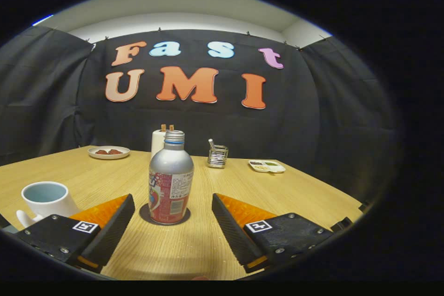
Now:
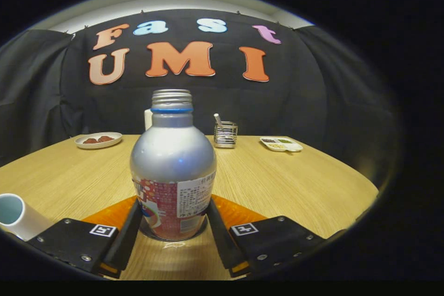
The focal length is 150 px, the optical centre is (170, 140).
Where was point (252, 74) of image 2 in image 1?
[250, 102]
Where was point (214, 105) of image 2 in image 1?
[212, 130]
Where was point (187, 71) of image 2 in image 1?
[192, 97]
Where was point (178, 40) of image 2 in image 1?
[188, 65]
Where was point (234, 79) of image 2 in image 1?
[233, 106]
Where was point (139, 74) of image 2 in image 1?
[150, 96]
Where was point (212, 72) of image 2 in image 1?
[214, 99]
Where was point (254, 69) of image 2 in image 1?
[253, 96]
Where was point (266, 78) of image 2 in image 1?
[263, 106]
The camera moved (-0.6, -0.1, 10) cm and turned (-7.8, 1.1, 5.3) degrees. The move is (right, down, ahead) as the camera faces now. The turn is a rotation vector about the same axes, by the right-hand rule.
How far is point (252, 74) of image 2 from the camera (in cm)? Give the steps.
Match in image 1: (250, 102)
Lens distortion: too large to triangulate
Depth: about 64.3 cm
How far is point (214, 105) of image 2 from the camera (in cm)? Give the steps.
Match in image 1: (212, 130)
Lens distortion: too large to triangulate
Depth: about 72.4 cm
